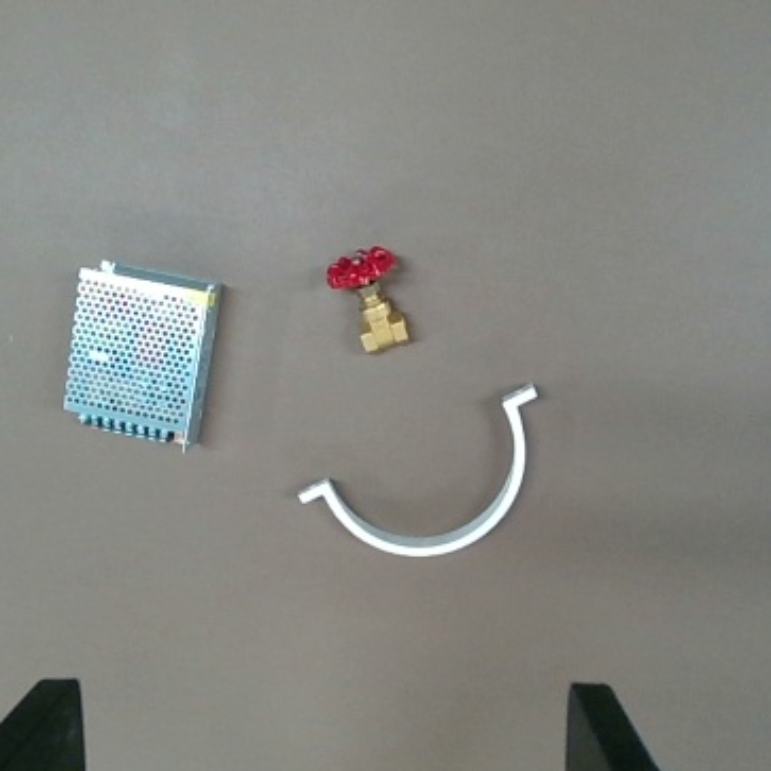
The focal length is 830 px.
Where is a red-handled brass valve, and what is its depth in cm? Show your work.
Position in the image: (357, 270)
Edges: (356, 254), (387, 347)
Apparent size = √((387 - 356)² + (347 - 254)²) = 98 px
True size ≈ 7.2 cm
Distance from the camera = focal length · true size / apparent size = 830 · 7.2 / 98 = 61.0 cm
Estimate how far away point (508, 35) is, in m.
0.594
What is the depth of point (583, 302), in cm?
62.1
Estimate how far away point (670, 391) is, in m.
0.627
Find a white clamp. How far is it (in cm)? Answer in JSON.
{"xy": [396, 544], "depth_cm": 64.5}
